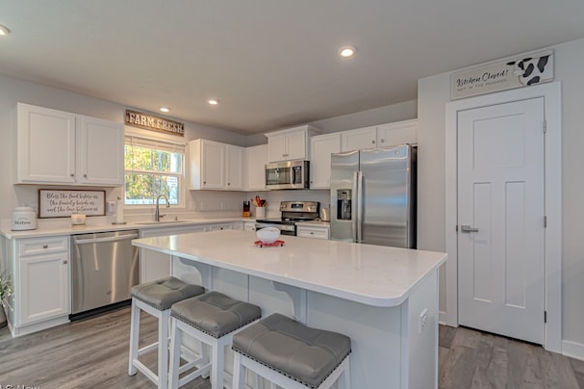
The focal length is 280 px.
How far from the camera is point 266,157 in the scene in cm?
480

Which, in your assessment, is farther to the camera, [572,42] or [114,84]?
[114,84]

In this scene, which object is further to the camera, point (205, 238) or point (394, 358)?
point (205, 238)

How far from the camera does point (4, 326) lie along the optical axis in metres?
2.71

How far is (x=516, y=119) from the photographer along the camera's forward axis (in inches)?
95.5

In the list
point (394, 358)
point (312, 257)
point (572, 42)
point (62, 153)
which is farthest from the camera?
point (62, 153)

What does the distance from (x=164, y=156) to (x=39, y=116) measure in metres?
1.58

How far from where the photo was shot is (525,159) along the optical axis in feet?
7.80

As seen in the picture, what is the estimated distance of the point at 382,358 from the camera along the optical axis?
123cm

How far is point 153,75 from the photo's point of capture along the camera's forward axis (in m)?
2.81

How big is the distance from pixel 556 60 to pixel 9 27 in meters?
4.24

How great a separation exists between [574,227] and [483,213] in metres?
0.61

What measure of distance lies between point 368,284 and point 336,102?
298cm

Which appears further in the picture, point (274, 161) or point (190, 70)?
point (274, 161)

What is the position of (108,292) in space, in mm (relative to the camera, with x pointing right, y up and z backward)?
(-2034, -1083, -3059)

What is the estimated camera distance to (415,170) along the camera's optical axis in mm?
3039

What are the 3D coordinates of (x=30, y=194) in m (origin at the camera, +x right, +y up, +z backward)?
(-2.83, 0.00, -3.01)

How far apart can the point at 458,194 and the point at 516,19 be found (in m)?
1.45

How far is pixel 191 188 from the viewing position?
14.8ft

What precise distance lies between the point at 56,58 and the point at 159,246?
2044mm

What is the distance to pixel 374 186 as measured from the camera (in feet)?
10.0

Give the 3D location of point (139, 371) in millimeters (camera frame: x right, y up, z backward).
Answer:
(-1087, -1265, -1971)

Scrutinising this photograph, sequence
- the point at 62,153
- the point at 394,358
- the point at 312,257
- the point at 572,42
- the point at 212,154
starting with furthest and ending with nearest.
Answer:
1. the point at 212,154
2. the point at 62,153
3. the point at 572,42
4. the point at 312,257
5. the point at 394,358
